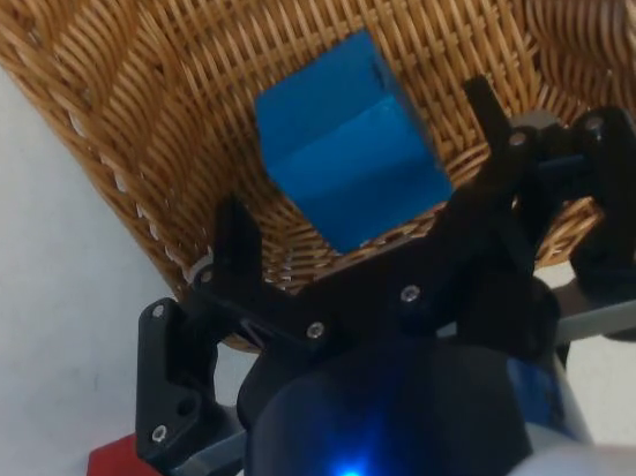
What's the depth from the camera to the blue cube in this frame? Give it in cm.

Approximately 23.1 cm.

